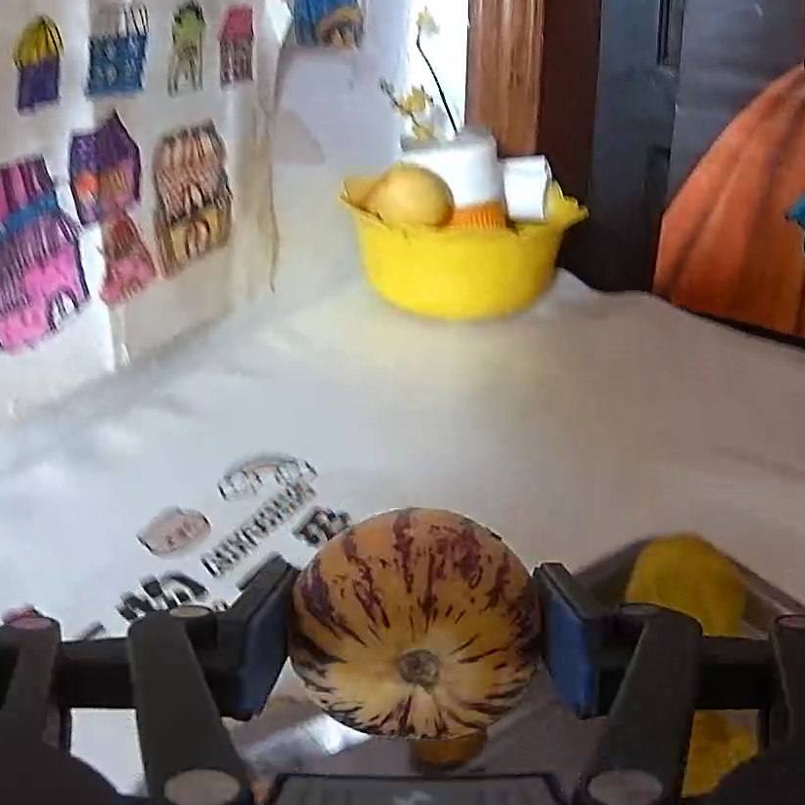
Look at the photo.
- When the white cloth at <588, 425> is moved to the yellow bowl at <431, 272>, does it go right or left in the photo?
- left
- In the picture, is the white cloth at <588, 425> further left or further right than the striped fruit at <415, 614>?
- right
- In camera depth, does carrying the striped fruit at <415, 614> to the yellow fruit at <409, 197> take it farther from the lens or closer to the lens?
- farther
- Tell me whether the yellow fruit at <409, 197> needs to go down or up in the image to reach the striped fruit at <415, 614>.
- down
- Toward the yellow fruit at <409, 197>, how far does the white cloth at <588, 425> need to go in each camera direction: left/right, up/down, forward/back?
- left 12.2 cm, up 17.2 cm and forward 4.9 cm
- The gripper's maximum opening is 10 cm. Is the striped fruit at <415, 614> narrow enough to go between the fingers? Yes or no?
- yes
